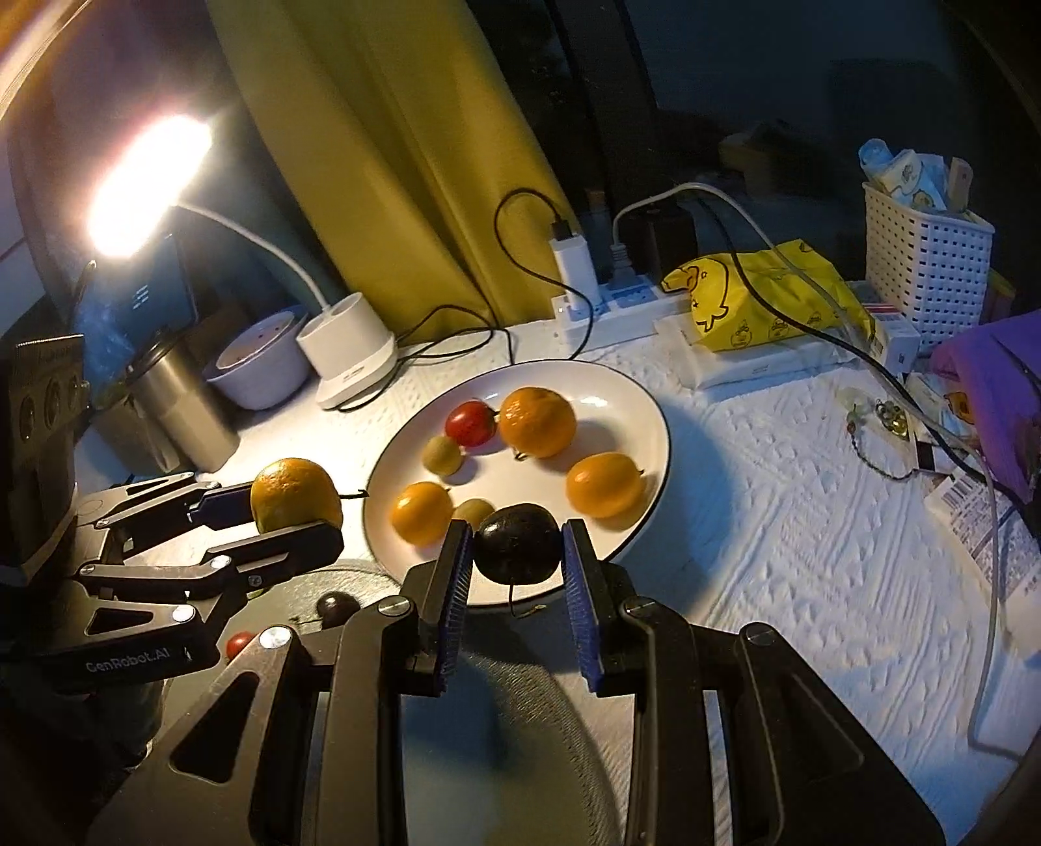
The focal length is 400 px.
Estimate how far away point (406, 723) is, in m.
0.141
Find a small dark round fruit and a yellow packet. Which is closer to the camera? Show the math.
Small dark round fruit: pixel (518, 545), depth ≈ 11.1 cm
Yellow packet: pixel (728, 318), depth ≈ 22.0 cm
Compare the depths: 11.1 < 22.0
Answer: small dark round fruit
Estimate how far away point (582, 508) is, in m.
0.189
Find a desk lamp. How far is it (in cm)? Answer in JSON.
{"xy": [349, 345], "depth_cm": 39.7}
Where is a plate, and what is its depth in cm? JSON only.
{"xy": [616, 412], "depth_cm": 23.6}
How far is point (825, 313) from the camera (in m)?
0.193
